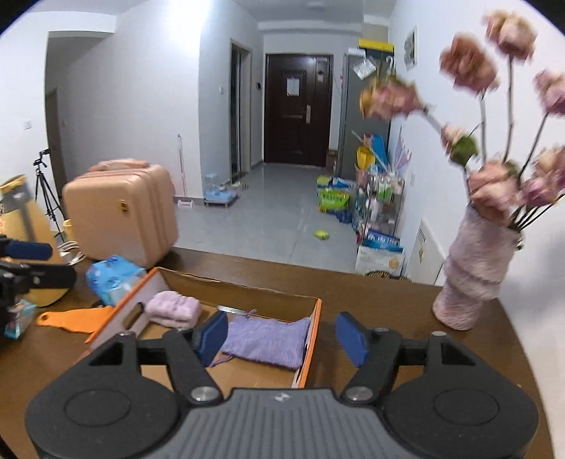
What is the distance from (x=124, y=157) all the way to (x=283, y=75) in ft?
9.71

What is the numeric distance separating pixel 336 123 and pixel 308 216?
2419mm

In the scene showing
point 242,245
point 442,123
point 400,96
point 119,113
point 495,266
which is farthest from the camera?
point 119,113

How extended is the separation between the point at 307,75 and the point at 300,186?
2.13 m

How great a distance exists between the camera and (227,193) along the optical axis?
297.7cm

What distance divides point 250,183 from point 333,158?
1657 mm

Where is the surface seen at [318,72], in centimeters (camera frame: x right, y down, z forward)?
(59.1, -310.1, 367.2)

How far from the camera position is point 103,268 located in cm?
48.5

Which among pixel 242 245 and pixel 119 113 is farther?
pixel 119 113

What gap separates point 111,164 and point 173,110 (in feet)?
7.88

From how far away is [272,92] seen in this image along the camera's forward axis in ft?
13.13

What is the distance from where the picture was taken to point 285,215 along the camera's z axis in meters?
2.74

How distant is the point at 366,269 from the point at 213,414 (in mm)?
1666

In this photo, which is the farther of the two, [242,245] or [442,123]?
[242,245]

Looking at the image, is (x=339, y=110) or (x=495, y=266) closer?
(x=495, y=266)

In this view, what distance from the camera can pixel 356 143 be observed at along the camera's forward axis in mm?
2648

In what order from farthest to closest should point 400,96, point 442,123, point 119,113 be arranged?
point 119,113 → point 442,123 → point 400,96

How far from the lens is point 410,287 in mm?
577

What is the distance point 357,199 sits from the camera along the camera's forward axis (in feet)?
8.16

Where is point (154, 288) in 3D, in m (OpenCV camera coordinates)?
(-0.257, 0.068, 0.478)

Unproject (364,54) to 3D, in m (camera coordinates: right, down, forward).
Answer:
(0.867, -2.142, 2.098)

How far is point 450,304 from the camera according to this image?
447mm

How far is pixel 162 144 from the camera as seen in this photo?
2.60m
